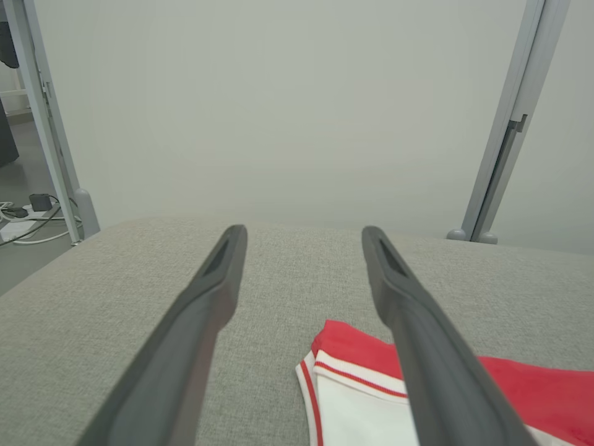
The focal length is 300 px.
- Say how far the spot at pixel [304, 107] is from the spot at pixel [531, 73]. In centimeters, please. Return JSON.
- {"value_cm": 43.9}
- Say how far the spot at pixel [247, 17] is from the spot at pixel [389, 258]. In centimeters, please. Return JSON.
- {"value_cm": 65.2}
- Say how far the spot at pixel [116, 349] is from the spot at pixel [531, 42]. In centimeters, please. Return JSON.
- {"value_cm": 75.7}
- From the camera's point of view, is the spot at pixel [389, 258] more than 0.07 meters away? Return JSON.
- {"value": true}
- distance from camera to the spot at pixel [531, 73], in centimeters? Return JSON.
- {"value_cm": 52.5}
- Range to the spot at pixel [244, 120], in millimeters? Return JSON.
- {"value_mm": 674}
